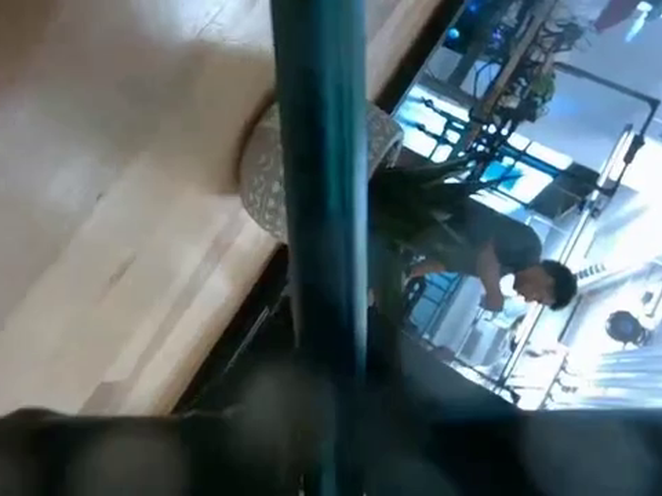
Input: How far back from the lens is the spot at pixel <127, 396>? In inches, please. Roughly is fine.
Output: Around 11 inches
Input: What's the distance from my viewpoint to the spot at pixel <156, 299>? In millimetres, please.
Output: Around 244 millimetres
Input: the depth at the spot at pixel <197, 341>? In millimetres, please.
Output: Around 344 millimetres
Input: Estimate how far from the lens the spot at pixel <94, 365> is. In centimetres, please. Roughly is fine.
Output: Around 22 centimetres
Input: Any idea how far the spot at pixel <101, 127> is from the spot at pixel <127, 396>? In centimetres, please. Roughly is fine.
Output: Around 19 centimetres
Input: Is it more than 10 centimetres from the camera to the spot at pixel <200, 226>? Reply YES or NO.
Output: YES
